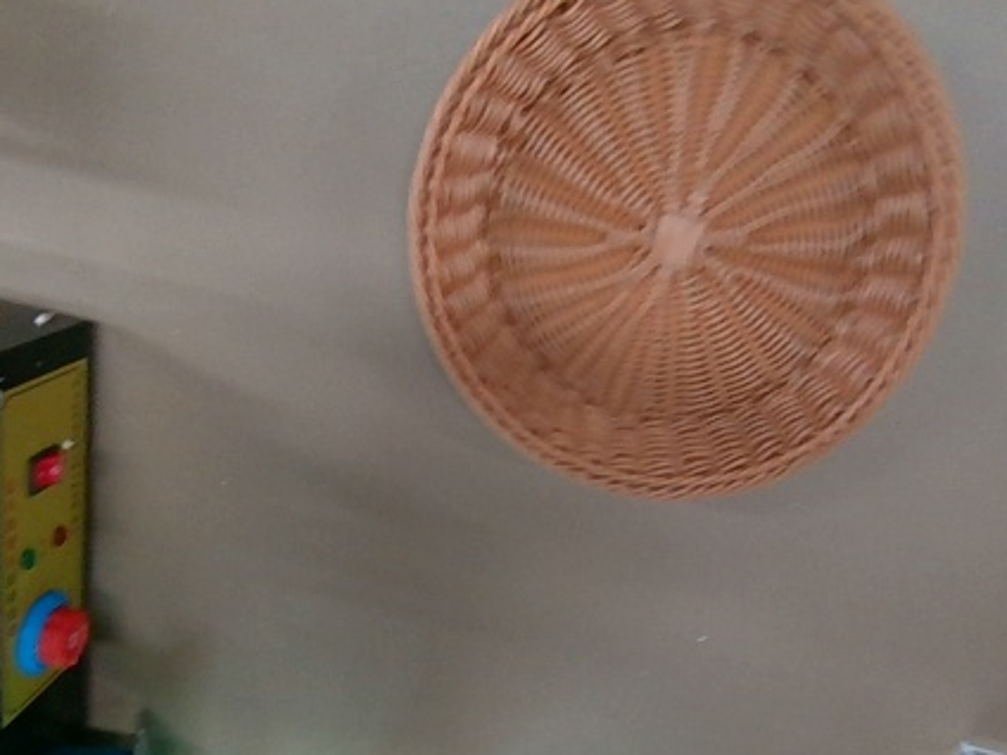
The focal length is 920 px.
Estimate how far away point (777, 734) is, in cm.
67.4
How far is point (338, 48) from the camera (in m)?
0.53
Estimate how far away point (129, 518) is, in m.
0.66
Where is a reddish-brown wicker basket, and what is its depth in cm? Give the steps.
Position in the image: (687, 207)
Opposite edges: (409, 214), (960, 214)
Size in pixels = 960 − 409 = 551 px
Physical size ≈ 29.2 cm
Depth = focal length × physical size ÷ size in pixels = 920 × 29.2 ÷ 551 = 48.8 cm
